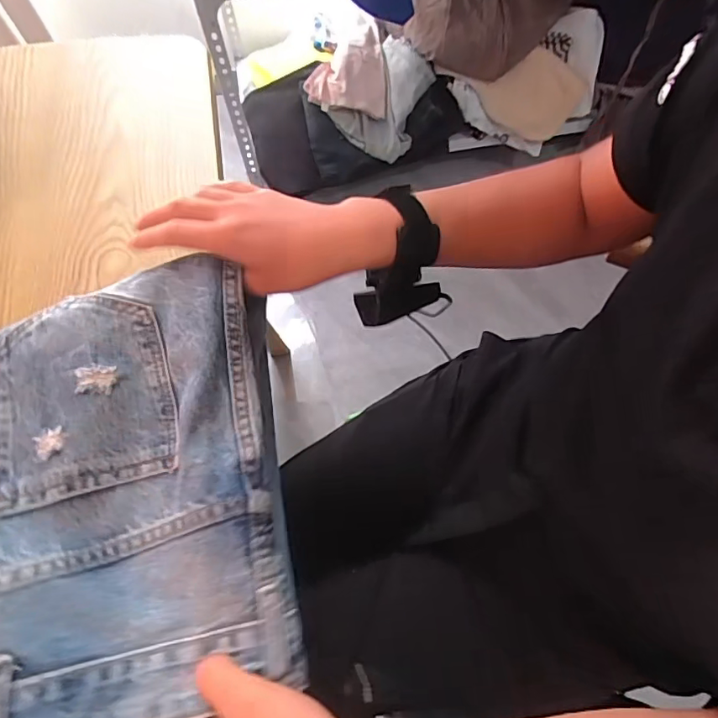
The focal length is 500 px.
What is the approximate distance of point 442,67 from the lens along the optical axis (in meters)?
1.16

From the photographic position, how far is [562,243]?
41.8 centimetres

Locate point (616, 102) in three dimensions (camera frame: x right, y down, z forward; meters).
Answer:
(0.627, -0.626, 1.218)

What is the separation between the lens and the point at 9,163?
499 millimetres

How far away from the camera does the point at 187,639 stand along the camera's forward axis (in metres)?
0.31

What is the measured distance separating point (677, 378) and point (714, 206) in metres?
0.09

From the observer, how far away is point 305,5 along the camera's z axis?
1178 millimetres

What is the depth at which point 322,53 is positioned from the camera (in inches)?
51.15

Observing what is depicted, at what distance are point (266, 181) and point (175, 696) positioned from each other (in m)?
1.17

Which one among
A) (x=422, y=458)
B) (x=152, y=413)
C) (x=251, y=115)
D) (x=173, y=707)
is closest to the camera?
(x=173, y=707)

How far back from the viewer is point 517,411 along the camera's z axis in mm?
457

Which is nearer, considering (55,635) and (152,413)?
(55,635)

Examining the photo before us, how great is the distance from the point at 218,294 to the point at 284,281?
0.161ft

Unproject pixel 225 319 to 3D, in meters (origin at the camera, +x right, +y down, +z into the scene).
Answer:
(-0.097, -0.029, 0.368)

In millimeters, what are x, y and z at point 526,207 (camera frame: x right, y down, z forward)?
(136, -124, 407)

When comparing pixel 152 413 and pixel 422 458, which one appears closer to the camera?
pixel 152 413

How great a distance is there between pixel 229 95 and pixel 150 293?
2.832 feet

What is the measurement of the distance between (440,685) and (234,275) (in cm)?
38.3

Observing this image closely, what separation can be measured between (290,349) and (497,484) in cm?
82.7

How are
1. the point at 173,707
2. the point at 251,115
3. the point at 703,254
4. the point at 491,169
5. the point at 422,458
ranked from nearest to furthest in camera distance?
the point at 703,254 < the point at 173,707 < the point at 422,458 < the point at 251,115 < the point at 491,169

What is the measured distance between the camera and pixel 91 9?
1.14 m

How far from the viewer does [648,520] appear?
29.6cm

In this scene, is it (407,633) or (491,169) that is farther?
(491,169)
